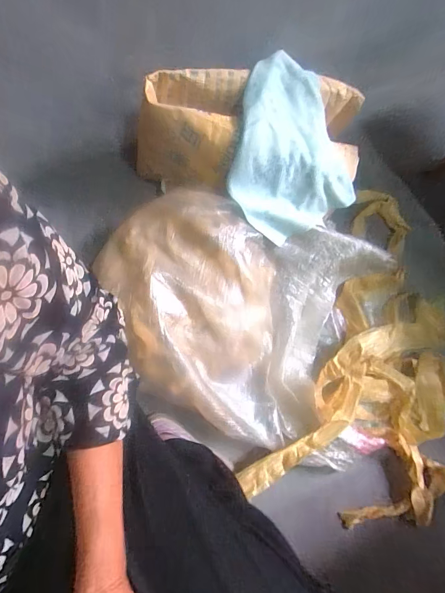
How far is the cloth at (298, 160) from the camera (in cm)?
63.8
